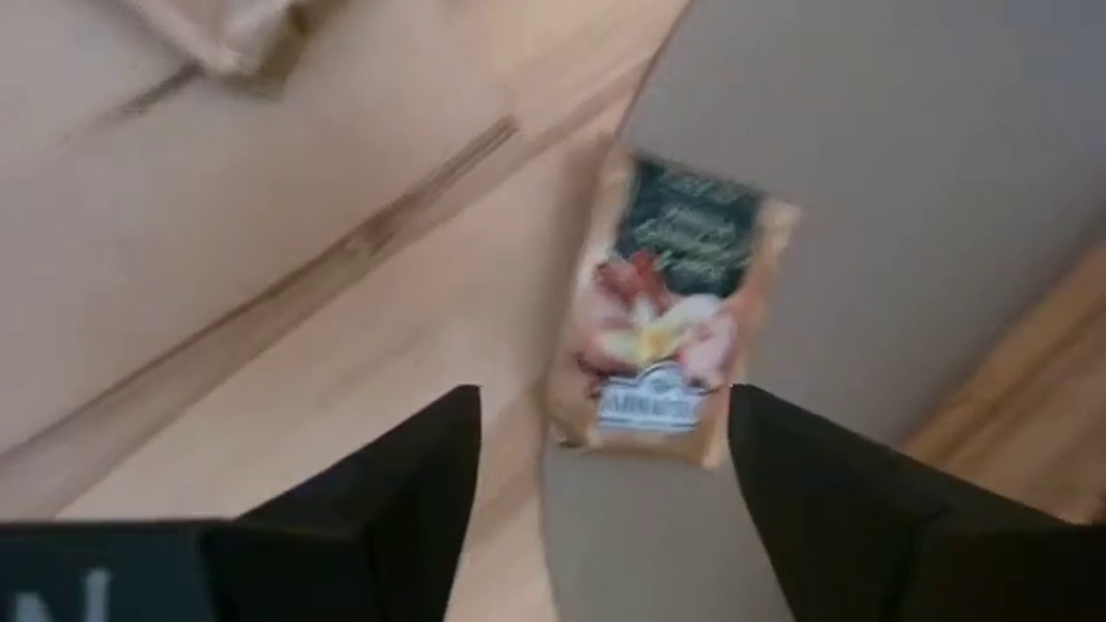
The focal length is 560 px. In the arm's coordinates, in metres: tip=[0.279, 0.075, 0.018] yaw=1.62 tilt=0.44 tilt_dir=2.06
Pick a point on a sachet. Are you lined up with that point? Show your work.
Sachet: at (671, 311)
Going straight down, the gripper lands at: (567, 386)
Error right in the image: about 0.026 m
Error up in the image: about 0.016 m
Image right, in the arm's axes = (cos(yaw), sin(yaw)) = (cos(1.62), sin(1.62)) = (-0.049, 0.999)
Image up, in the arm's axes = (-sin(yaw), cos(yaw)) = (-0.999, -0.049)
Move = error right * image right + error up * image up = 0.026 * (-0.049, 0.999) + 0.016 * (-0.999, -0.049) = (-0.017, 0.025) m
Target = tip + move = (0.279, 0.075) + (-0.017, 0.025) = (0.262, 0.100) m
Distance to move = sqrt((-0.017)^2 + 0.025^2) = 0.030 m
Lined up (within 0.02 m)? 0.030 >= 0.02, so no
